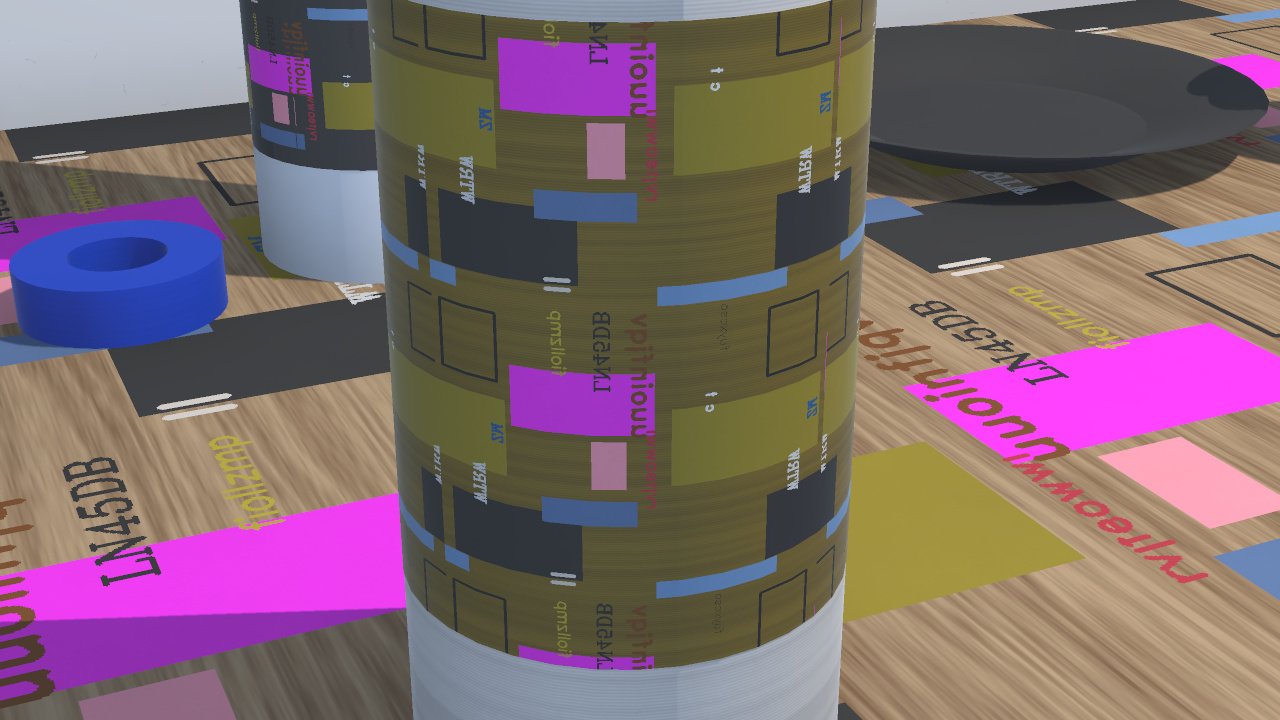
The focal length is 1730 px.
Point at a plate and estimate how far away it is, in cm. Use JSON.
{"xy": [1046, 98], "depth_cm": 78.9}
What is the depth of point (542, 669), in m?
0.309
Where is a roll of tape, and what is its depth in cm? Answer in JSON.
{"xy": [122, 297], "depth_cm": 53.2}
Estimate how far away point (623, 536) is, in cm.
29.5
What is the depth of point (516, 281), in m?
0.280
